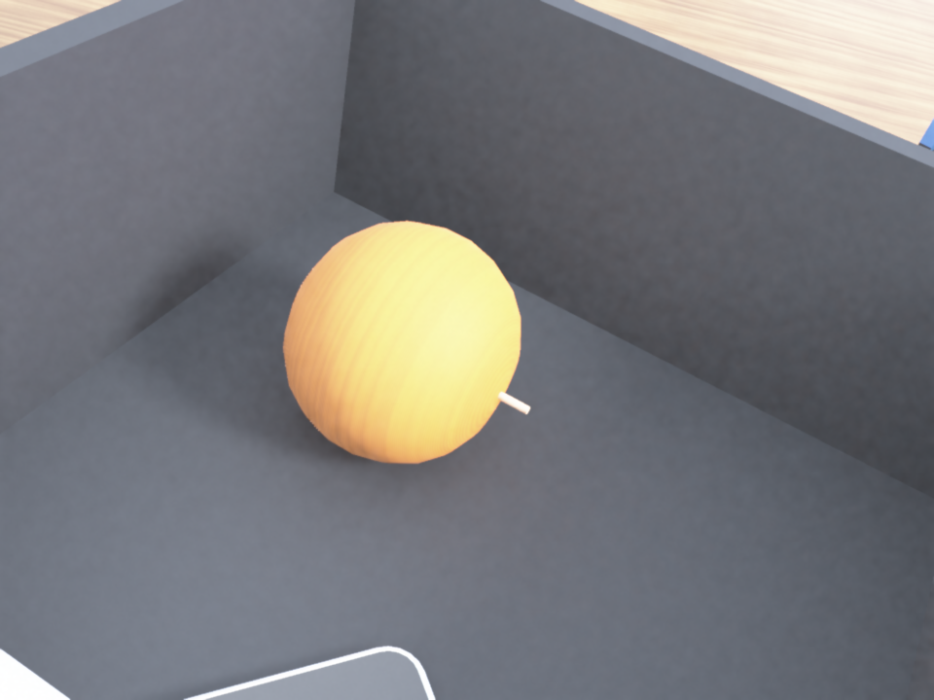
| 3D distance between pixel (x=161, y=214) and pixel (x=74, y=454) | 83 mm. |
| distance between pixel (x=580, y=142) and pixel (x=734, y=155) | 56 mm. |
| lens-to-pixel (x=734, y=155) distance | 327 mm. |
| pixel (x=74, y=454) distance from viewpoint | 305 mm. |
